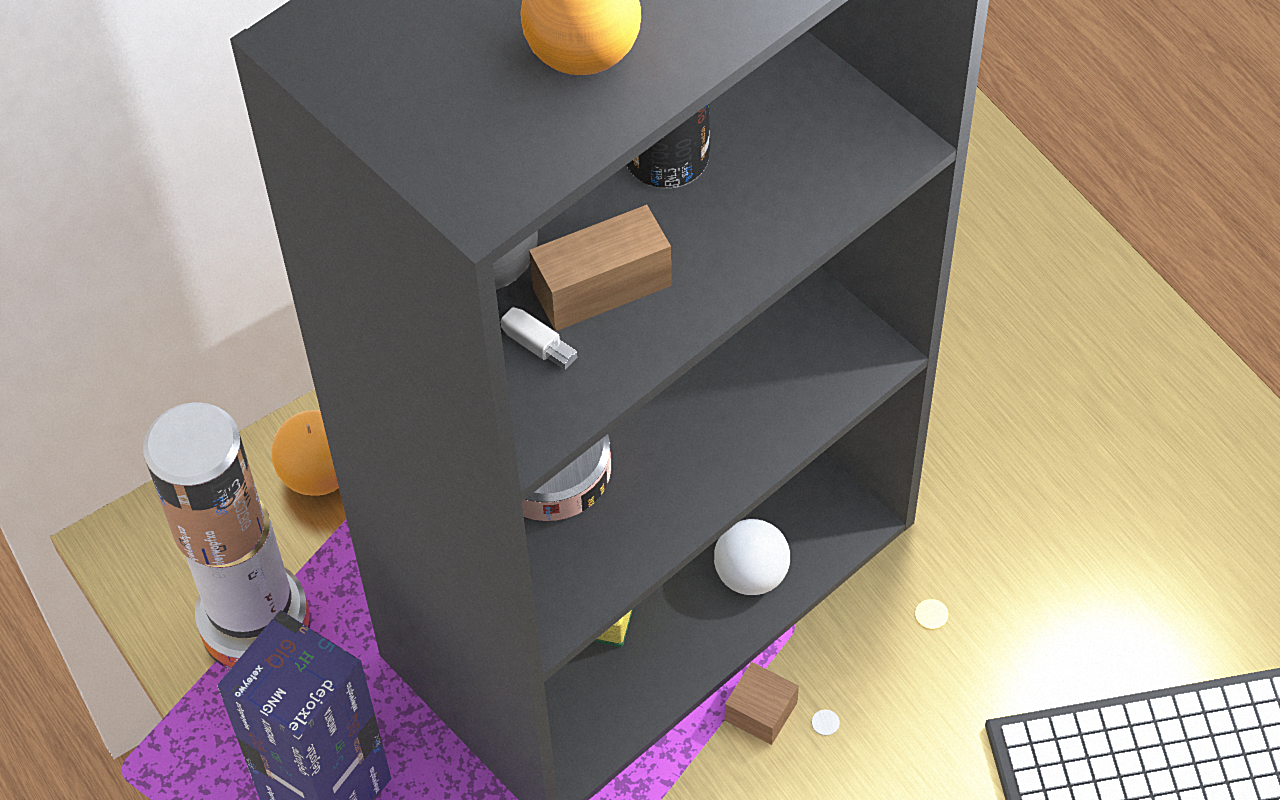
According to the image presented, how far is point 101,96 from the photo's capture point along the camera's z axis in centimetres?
201.7

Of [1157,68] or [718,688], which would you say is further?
[1157,68]

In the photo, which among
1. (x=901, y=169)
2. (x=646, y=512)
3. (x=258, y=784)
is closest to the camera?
(x=901, y=169)

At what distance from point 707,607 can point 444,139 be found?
0.737 m

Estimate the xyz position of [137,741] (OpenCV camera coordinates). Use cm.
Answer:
(-55.8, 37.9, 281.4)

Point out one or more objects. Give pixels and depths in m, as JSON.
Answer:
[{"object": "block", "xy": [601, 267], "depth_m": 1.492}, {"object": "box", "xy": [304, 717], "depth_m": 1.703}]

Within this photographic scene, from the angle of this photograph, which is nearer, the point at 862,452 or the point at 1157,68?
the point at 862,452

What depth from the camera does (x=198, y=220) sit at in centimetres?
220.5

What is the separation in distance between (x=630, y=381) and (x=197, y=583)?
0.509 meters

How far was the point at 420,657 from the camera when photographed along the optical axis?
1.849m

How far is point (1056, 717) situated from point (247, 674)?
604mm

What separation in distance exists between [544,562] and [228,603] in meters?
0.291

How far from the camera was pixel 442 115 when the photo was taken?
130.3 cm

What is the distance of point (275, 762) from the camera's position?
1.778 meters

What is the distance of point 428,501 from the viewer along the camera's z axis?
5.181 ft

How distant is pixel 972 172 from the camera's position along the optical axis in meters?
2.184

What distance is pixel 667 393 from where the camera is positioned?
5.825 ft

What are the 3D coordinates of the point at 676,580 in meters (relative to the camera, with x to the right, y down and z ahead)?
(0.028, 0.140, 1.967)
